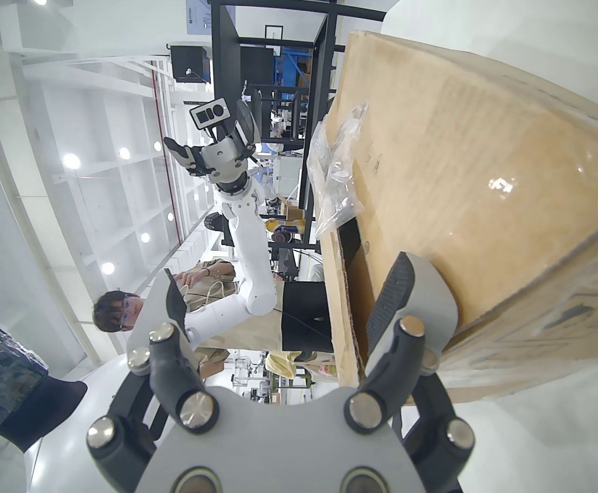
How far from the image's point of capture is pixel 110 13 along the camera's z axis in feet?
7.187

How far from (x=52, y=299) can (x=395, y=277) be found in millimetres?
4432

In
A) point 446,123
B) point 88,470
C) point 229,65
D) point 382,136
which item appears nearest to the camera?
point 446,123

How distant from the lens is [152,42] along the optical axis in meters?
2.380

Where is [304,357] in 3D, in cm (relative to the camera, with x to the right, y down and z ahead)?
(2.7, 57.0, 112.3)

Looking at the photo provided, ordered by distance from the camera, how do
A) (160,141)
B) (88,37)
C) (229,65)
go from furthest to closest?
(160,141), (88,37), (229,65)

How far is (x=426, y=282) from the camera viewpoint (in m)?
0.083

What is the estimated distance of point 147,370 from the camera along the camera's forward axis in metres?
0.073

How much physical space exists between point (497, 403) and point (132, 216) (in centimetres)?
544.2

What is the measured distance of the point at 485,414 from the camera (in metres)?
0.233

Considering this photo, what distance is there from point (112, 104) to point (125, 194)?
156.2 centimetres

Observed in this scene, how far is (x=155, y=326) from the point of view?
87mm

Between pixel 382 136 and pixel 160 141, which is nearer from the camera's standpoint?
pixel 382 136

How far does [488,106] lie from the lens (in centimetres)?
7.6

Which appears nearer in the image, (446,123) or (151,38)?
(446,123)

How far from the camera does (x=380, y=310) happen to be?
0.095 m

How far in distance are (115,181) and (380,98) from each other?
5.169 metres

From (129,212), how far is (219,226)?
3.765 meters

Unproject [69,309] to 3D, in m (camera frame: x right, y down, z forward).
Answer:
(-3.250, 0.944, 2.991)

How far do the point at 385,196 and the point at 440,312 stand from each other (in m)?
0.081

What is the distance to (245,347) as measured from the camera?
0.870 meters

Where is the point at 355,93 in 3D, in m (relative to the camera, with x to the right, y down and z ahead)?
(0.050, -0.134, 0.200)
